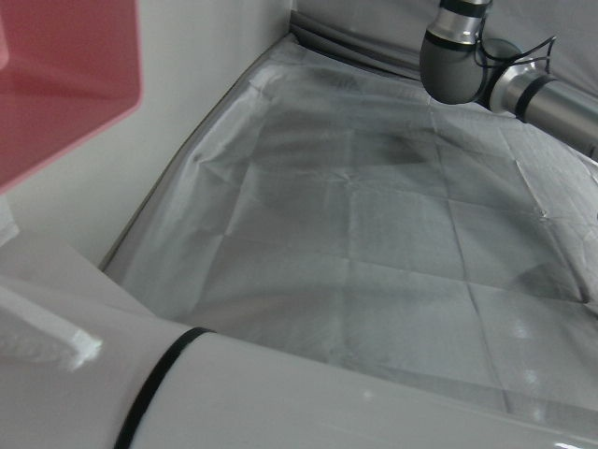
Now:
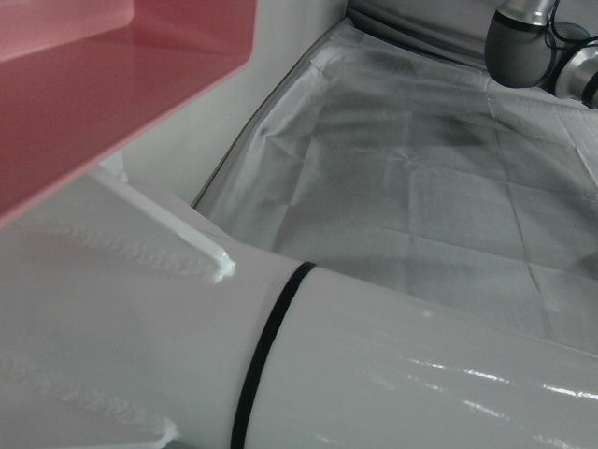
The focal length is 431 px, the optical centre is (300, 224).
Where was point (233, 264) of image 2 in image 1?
[97, 344]
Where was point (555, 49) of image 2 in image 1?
[485, 67]
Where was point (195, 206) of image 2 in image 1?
[122, 240]
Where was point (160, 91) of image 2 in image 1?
[19, 148]
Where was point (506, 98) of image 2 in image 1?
[449, 111]
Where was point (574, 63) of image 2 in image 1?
[505, 78]
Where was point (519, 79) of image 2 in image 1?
[452, 97]
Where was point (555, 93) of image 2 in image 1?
[490, 108]
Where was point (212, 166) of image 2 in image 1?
[138, 199]
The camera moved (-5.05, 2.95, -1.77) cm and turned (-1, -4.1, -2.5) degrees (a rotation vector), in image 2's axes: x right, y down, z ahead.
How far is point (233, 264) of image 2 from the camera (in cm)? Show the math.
Same point in image 1: (97, 344)
Lens distortion: small
With the camera's turn undone = (97, 344) rotated by (1, 4.1, 2.5) degrees = (130, 324)
Parallax in x = 130 − 233 = -103 px
Pixels from centre = 130 − 300 = -170 px
Depth = (focal length × move right − pixels from centre × move ahead) ÷ parallax = (431 × (-5.05) − (-170) × (-1.77)) ÷ (-103) = (-2176.55 − 300.9) ÷ (-103) = -2477.45 ÷ (-103) = 24.1 cm
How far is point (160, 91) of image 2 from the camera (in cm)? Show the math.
Same point in image 1: (19, 148)
Lens distortion: small
With the camera's turn undone = (19, 148) rotated by (1, 4.1, 2.5) degrees = (64, 133)
Parallax in x = 64 − 160 = -96 px
Pixels from centre = 64 − 300 = -236 px
Depth = (focal length × move right − pixels from centre × move ahead) ÷ parallax = (431 × (-5.05) − (-236) × (-1.77)) ÷ (-96) = (-2176.55 − 417.72) ÷ (-96) = -2594.27 ÷ (-96) = 27.0 cm
